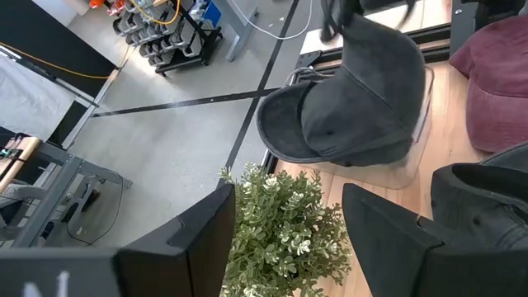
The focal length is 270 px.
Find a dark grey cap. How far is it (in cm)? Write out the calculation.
Location: (340, 120)
Edges: (296, 162), (418, 50)
Apparent size = sqrt((418 - 296)^2 + (162 - 50)^2) = 166 px
Physical size: about 21.0 cm
Distance = focal length * physical size / apparent size = 270 * 21.0 / 166 = 34.2 cm
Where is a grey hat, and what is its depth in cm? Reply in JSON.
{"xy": [479, 190], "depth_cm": 30.9}
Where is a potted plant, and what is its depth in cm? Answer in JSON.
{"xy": [290, 250], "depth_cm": 26.6}
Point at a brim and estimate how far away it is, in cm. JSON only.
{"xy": [277, 114], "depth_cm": 48.4}
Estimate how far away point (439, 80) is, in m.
0.468
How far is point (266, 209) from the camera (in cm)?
28.9
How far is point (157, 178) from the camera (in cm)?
241.6
